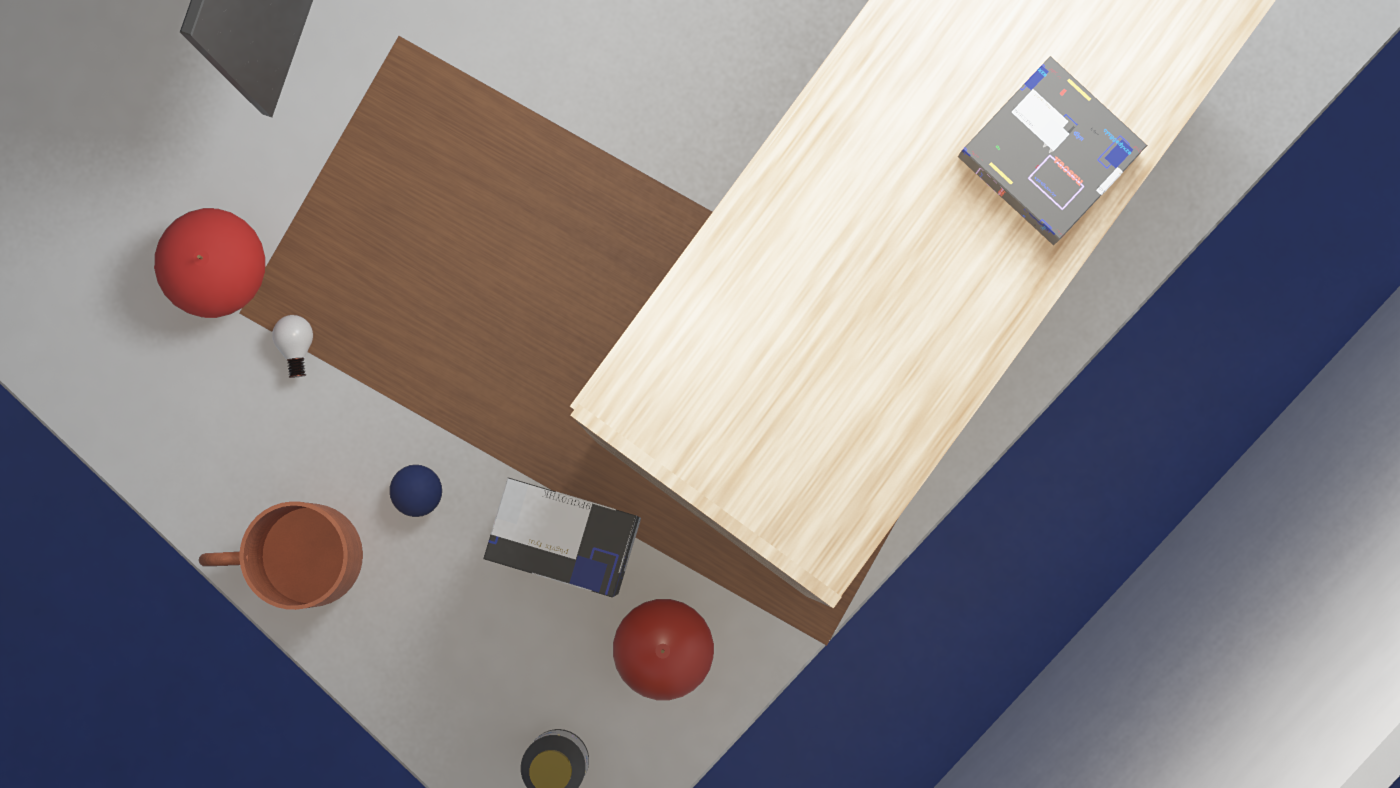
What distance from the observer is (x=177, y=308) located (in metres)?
2.207

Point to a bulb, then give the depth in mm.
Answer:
[293, 342], 2176 mm

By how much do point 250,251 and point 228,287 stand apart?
0.105 feet

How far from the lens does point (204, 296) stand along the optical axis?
213.9 cm

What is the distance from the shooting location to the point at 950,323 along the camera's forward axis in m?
1.758

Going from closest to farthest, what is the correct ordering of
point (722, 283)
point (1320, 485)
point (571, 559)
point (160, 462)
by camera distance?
point (722, 283), point (571, 559), point (160, 462), point (1320, 485)

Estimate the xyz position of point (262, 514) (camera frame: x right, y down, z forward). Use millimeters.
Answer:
(-319, 88, 2102)

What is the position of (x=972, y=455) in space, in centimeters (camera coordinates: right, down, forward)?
(20.8, 4.7, 220.1)

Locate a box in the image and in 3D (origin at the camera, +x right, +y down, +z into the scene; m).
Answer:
[562,538], at (-0.097, 0.102, 2.039)

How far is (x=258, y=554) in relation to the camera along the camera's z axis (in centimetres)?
217.1

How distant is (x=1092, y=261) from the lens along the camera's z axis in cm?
220.9

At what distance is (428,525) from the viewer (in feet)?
7.212

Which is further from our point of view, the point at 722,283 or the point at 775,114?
the point at 775,114

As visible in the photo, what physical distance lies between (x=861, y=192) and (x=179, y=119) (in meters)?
0.679

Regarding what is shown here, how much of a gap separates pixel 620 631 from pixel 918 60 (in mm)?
569

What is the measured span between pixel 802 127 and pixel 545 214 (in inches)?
18.98

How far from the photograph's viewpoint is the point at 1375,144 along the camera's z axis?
313.0cm

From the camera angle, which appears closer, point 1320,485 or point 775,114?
point 775,114

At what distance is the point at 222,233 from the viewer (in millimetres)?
2139
